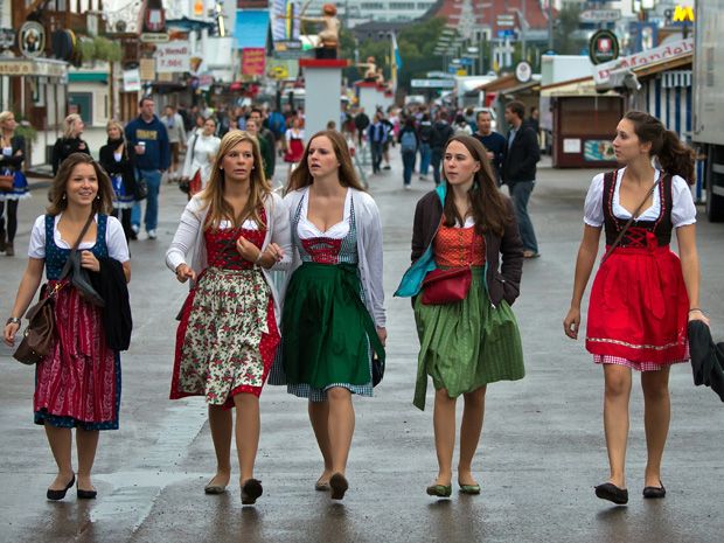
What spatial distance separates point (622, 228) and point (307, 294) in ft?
4.56

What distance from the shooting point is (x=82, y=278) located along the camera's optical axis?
7.12m

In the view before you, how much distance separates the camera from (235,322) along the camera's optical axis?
710 cm

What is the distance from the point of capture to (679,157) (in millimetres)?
7203

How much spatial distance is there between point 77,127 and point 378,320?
38.4 feet

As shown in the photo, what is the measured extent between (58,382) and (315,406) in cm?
115

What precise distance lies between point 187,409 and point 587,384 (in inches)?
98.5

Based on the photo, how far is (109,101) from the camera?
57156mm

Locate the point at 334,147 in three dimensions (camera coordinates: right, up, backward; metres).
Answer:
(-0.12, 0.54, -7.33)

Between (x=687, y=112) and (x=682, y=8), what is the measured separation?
23.4m

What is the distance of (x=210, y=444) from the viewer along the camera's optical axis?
27.7 ft

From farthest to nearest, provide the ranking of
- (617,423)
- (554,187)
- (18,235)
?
(554,187), (18,235), (617,423)

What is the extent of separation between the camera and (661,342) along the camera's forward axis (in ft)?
23.2

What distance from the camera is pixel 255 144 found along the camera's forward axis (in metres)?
7.35

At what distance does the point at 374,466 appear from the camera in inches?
310

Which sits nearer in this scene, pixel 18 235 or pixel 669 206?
pixel 669 206

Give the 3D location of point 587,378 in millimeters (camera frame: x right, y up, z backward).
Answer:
(1418, -674, -10484)

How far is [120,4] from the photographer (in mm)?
62750

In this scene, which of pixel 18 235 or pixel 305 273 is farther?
pixel 18 235

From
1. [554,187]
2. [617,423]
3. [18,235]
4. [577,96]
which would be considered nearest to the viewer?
[617,423]

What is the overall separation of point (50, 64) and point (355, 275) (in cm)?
3139

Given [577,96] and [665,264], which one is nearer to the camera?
[665,264]

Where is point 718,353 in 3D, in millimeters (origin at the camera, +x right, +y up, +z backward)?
(1471, -337, -6887)
